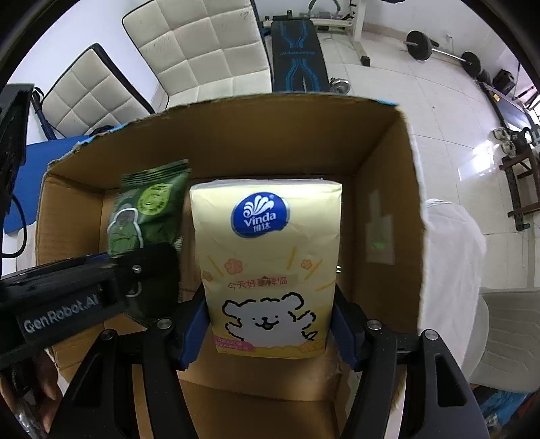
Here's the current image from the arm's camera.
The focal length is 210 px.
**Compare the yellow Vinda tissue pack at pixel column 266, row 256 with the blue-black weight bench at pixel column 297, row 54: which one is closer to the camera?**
the yellow Vinda tissue pack

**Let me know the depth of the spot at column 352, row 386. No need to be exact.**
12 cm

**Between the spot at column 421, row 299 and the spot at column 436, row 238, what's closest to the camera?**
the spot at column 421, row 299

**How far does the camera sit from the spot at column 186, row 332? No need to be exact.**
7 cm

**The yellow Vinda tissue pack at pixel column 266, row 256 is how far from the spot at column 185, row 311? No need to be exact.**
4 cm

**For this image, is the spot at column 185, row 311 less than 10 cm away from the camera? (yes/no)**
yes

